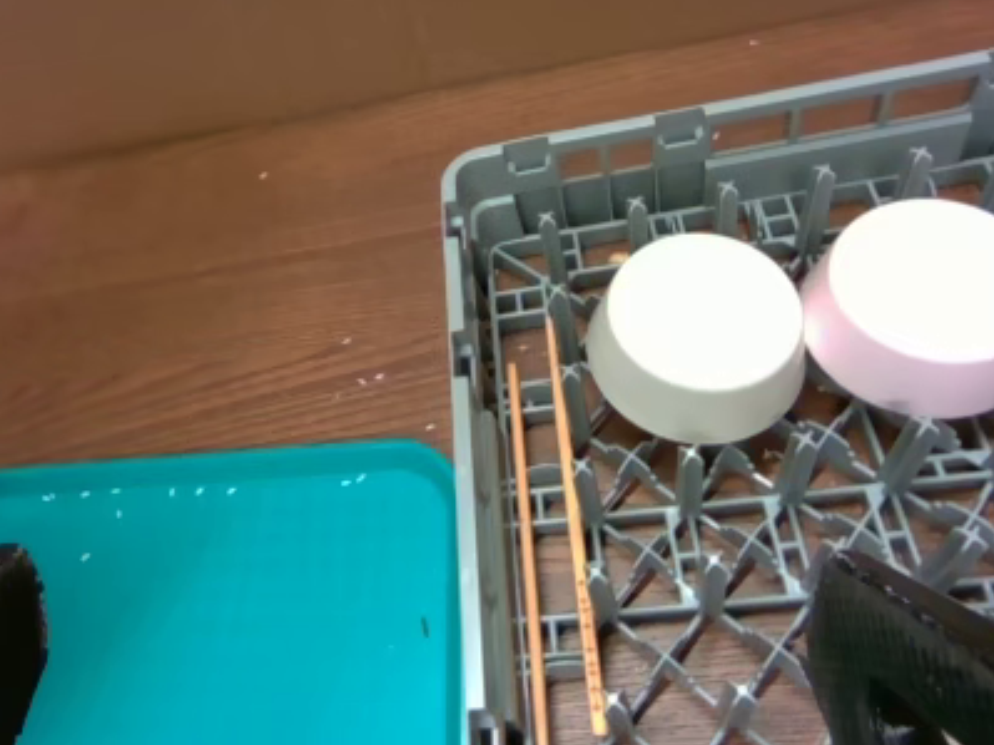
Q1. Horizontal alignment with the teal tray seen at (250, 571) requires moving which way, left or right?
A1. left

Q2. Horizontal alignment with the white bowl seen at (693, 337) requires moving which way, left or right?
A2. right

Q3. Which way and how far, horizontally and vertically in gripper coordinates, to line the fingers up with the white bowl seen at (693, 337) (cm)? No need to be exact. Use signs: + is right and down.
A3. 14, 12

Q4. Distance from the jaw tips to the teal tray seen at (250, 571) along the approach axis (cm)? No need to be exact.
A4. 31

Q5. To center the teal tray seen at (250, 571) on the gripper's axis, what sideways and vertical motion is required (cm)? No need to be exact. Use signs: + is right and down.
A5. -11, 29

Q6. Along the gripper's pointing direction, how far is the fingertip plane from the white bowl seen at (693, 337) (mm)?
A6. 294

